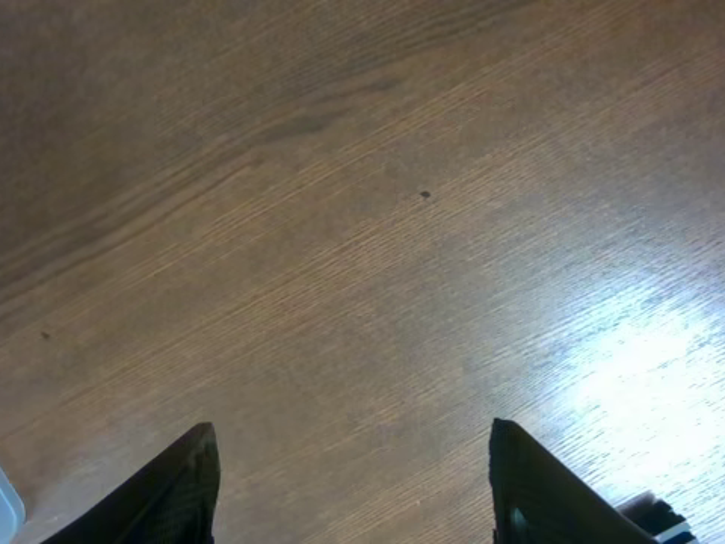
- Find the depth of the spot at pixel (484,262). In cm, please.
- About 31.1 centimeters.
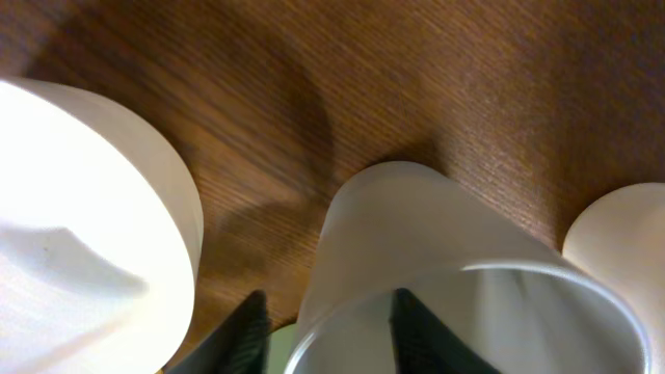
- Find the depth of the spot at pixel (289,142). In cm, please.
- About 13.7 centimeters.
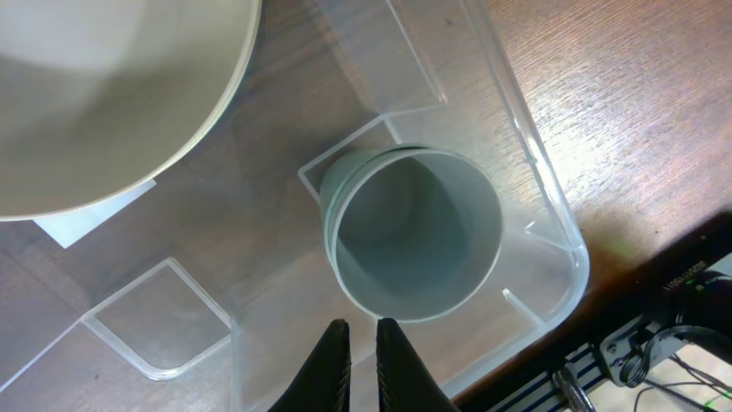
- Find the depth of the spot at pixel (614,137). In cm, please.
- About 30.1 centimeters.
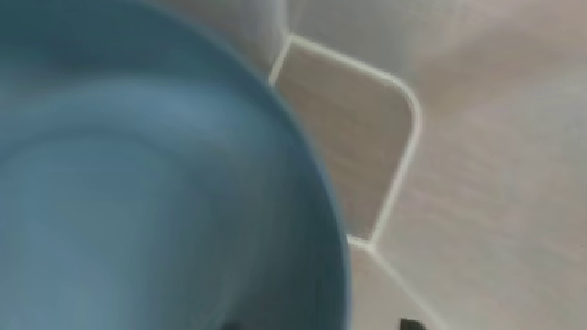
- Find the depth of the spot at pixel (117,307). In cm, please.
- About 19.9 centimeters.
